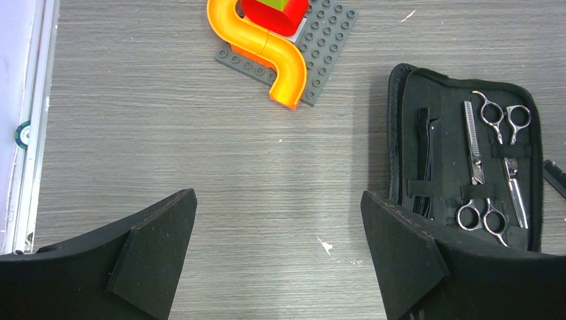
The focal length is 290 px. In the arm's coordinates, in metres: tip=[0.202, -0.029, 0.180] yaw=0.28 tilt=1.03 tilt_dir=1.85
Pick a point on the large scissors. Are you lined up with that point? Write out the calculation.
Large scissors: pixel (510, 161)
Where the gripper would land, going straight down: (278, 201)
Offset right in the image ≈ 0.257 m
Offset up in the image ≈ 0.042 m
Image right, in the arm's axes = (cos(yaw), sin(yaw)) = (cos(0.28), sin(0.28)) = (0.961, 0.276)
Image up, in the arm's axes = (-sin(yaw), cos(yaw)) = (-0.276, 0.961)
Move = offset right × image right + offset up × image up = 0.257 × (0.961, 0.276) + 0.042 × (-0.276, 0.961) = (0.235, 0.111) m
Target = tip + move = (0.202, -0.029) + (0.235, 0.111) = (0.437, 0.082) m
Length of the move = √(0.235² + 0.111²) = 0.260 m
Lined up (within 0.02 m)? 0.260 ≥ 0.02, so no
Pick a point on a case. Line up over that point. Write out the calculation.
Case: pixel (425, 93)
Where the gripper would land, going straight down: (278, 201)
Offset right in the image ≈ 0.159 m
Offset up in the image ≈ 0.116 m
Image right, in the arm's axes = (cos(yaw), sin(yaw)) = (cos(0.28), sin(0.28)) = (0.961, 0.276)
Image up, in the arm's axes = (-sin(yaw), cos(yaw)) = (-0.276, 0.961)
Move = offset right × image right + offset up × image up = 0.159 × (0.961, 0.276) + 0.116 × (-0.276, 0.961) = (0.121, 0.155) m
Target = tip + move = (0.202, -0.029) + (0.121, 0.155) = (0.323, 0.126) m
Length of the move = √(0.121² + 0.155²) = 0.197 m
Lined up to begin with (within 0.02 m)? 0.197 ≥ 0.02, so no
